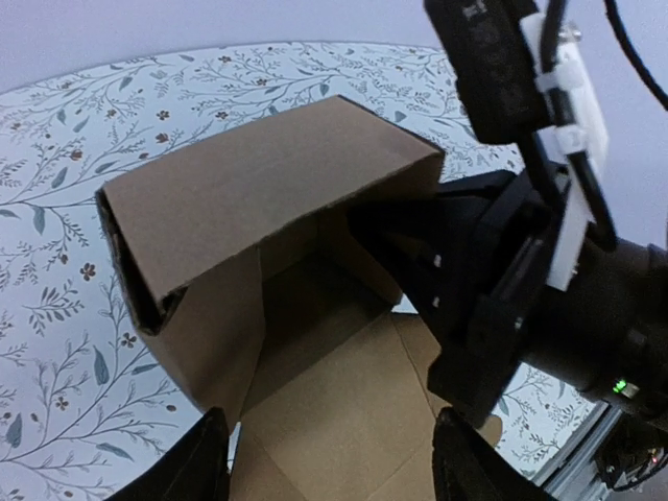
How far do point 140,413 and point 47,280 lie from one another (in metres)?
0.156

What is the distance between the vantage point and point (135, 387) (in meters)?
0.251

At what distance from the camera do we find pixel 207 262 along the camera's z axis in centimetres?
8.7

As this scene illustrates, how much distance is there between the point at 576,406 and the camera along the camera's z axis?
357mm

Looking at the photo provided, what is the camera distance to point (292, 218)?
9.7cm

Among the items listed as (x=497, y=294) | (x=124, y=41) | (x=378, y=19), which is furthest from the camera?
(x=378, y=19)

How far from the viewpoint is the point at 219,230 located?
0.309 feet

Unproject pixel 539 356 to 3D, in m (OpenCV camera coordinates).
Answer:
(0.070, 0.037, 0.101)

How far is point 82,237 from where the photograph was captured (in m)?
0.293

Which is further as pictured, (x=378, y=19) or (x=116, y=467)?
(x=378, y=19)

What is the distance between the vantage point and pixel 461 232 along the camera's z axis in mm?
106

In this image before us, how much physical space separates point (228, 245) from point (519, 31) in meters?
0.090

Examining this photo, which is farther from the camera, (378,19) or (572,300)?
(378,19)

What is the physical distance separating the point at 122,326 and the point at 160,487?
10.36 inches

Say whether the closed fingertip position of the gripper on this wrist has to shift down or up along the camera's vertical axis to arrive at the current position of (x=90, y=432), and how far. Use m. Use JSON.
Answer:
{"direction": "down", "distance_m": 0.103}

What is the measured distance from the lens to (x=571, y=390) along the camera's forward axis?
0.365m

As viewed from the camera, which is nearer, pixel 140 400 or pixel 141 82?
pixel 140 400

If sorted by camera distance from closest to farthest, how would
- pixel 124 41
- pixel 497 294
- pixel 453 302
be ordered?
1. pixel 497 294
2. pixel 453 302
3. pixel 124 41

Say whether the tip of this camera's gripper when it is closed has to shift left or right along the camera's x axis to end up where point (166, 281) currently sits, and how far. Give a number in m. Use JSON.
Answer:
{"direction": "left", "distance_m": 0.042}

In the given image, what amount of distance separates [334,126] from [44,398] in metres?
0.317

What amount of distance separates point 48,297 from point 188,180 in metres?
0.273

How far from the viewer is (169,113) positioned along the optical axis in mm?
389

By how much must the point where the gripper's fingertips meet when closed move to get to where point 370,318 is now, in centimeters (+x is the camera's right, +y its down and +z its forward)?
(2.3, -0.9, 11.4)

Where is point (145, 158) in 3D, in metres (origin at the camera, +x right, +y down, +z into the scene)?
(-0.206, -0.097, 0.352)

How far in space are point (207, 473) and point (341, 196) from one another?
0.279 feet

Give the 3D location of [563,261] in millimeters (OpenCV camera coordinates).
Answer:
(66, 5, 87)

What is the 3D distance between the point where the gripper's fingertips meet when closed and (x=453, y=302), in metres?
0.058
